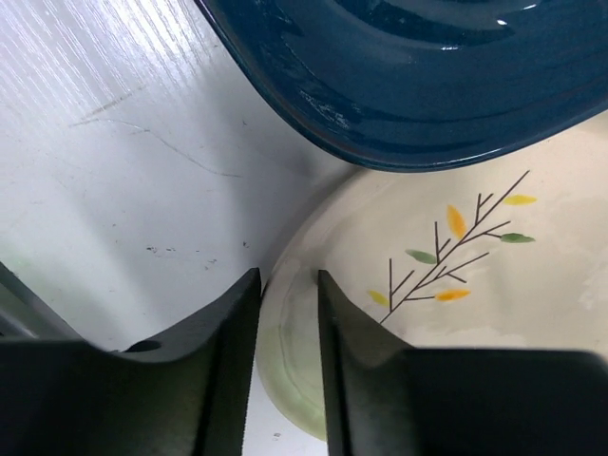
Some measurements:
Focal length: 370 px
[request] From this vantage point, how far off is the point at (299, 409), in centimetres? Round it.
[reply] 19 centimetres.
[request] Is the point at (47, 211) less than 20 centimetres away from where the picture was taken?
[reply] Yes.
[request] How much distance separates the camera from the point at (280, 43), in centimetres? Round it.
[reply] 10 centimetres.
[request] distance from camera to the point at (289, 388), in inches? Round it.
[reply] 7 inches.
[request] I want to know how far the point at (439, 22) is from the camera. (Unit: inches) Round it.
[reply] 4 inches.
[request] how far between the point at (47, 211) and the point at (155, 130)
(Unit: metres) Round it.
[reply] 0.05 metres.
